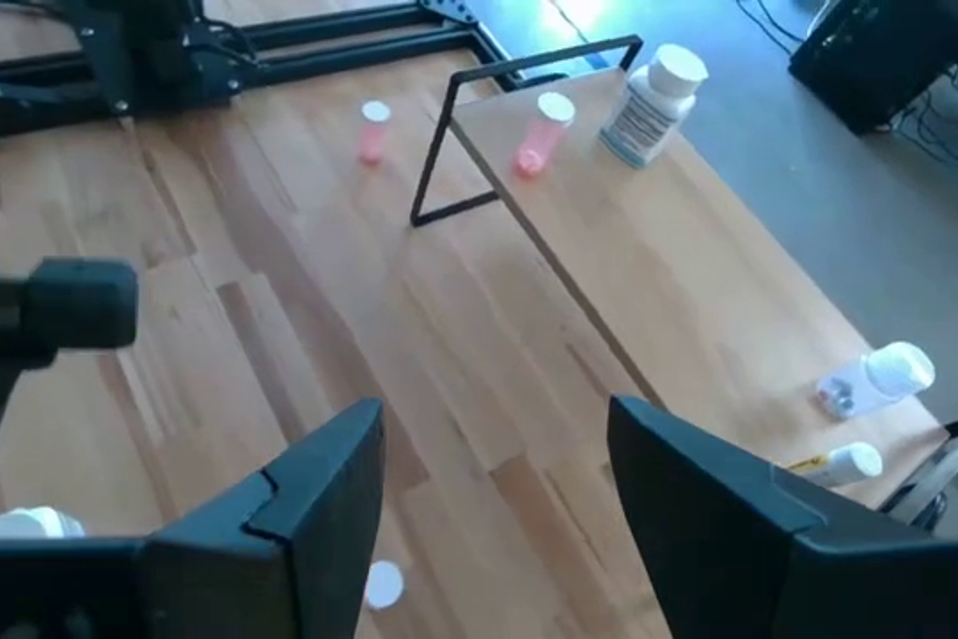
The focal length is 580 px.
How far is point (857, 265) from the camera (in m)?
2.030
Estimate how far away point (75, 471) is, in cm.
40.4
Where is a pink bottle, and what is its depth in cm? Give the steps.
Pixel: (549, 125)
Opposite edges: (528, 177), (561, 94)
Size in the image = √((561 − 528)² + (177 − 94)²) = 89 px
Actual size ≈ 6.5 cm
Depth = focal length × actual size ÷ size in the image = 580 × 6.5 ÷ 89 = 42.4 cm
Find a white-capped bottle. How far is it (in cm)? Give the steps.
Pixel: (650, 114)
Opposite edges: (628, 84), (680, 123)
Size in the image = √((680 − 628)² + (123 − 84)²) = 65 px
Actual size ≈ 5.0 cm
Depth = focal length × actual size ÷ size in the image = 580 × 5.0 ÷ 65 = 44.6 cm
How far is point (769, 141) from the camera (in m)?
2.262
